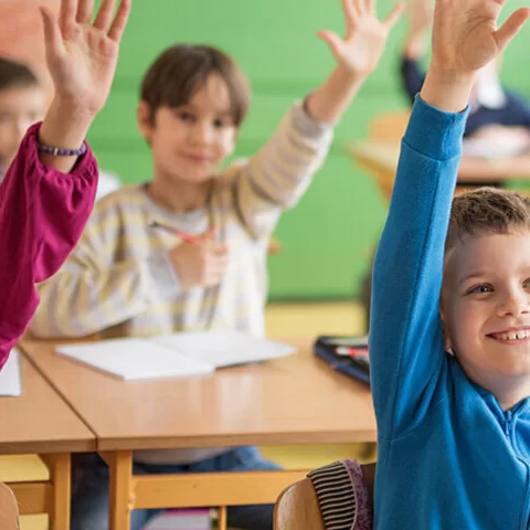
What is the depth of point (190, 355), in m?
2.402
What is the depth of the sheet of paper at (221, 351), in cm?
245.7
